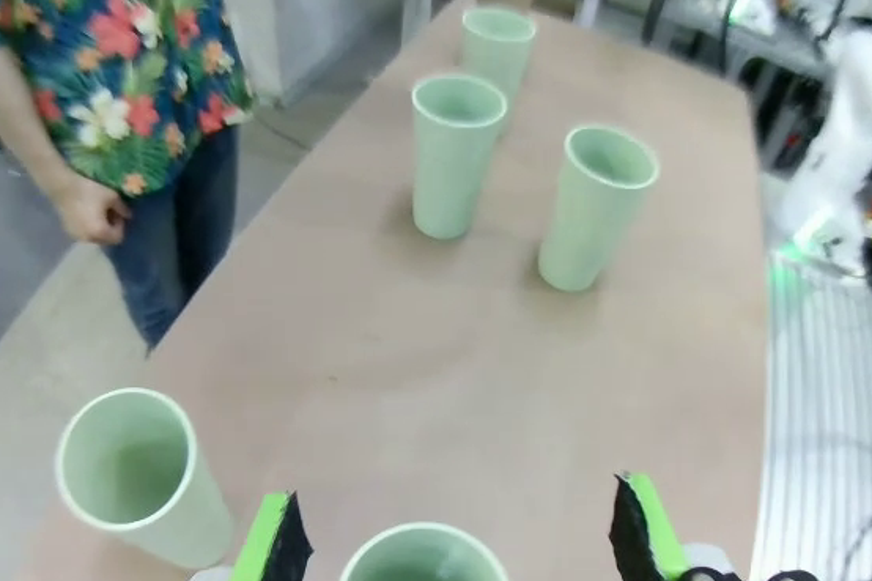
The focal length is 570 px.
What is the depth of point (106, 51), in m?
0.575
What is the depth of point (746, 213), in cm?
69.8
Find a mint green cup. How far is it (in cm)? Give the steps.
Position in the image: (441, 148)
Edge pixels: (416, 156), (490, 156)
Size in pixels = 490 - 416 = 74 px
True size ≈ 7.1 cm
Distance = focal length * true size / size in pixels = 570 * 7.1 / 74 = 54.7 cm
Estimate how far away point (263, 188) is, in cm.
199.7
